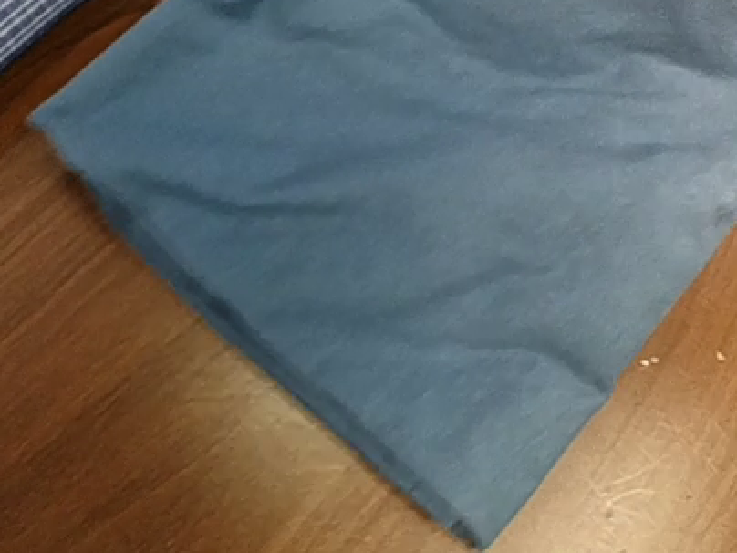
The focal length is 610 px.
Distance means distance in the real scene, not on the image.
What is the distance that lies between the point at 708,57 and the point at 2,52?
0.927ft

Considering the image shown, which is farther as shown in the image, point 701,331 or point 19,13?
point 701,331

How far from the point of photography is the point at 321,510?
0.655 ft

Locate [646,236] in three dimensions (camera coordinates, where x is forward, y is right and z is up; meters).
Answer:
(0.216, 0.105, 0.015)

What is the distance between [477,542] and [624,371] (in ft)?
0.31

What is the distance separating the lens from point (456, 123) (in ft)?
0.69

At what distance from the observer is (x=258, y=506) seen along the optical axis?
0.20 meters

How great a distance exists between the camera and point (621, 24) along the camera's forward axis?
0.20 metres

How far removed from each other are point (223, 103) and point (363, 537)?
16.0 centimetres

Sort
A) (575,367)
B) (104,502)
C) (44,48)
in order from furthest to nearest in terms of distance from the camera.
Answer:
1. (44,48)
2. (575,367)
3. (104,502)

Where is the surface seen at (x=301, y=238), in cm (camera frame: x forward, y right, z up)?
(21.3, -2.3, 1.3)

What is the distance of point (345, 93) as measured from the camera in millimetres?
211

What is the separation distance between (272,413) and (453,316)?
71mm

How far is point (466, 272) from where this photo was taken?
8.42 inches

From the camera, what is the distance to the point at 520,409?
0.685ft

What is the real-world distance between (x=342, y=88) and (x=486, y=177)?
0.06m

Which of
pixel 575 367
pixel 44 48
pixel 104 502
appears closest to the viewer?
pixel 104 502

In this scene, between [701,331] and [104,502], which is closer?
[104,502]

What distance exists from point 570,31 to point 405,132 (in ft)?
0.23

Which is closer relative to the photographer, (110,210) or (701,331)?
(110,210)

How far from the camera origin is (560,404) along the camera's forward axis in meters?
0.21

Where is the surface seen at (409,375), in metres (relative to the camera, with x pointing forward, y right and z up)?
(0.209, 0.014, -0.034)

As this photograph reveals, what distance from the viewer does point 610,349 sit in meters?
0.21
